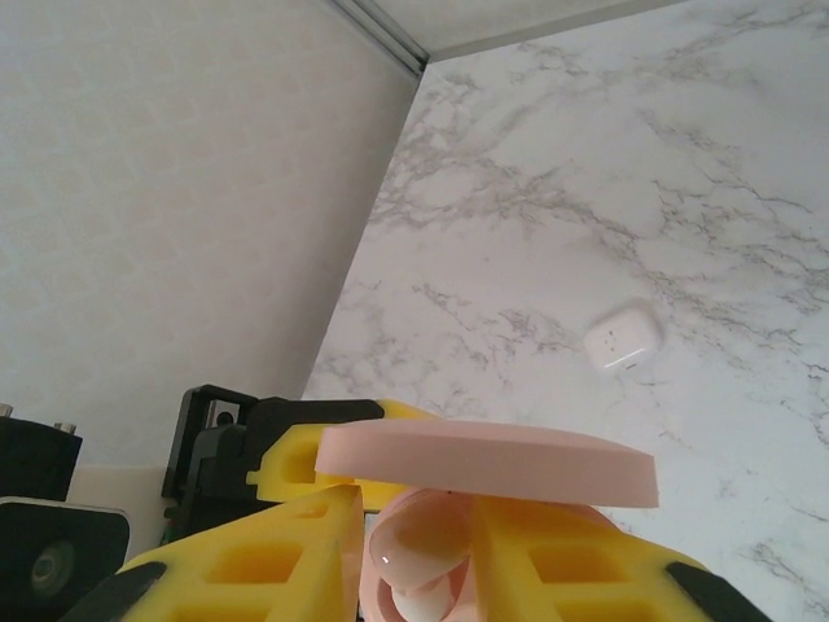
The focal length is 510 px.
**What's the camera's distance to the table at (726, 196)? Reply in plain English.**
Approximately 40.2 centimetres.

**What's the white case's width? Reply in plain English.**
Around 6.1 centimetres, I'd say.

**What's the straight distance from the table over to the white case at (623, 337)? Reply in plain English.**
approx 13.8 centimetres

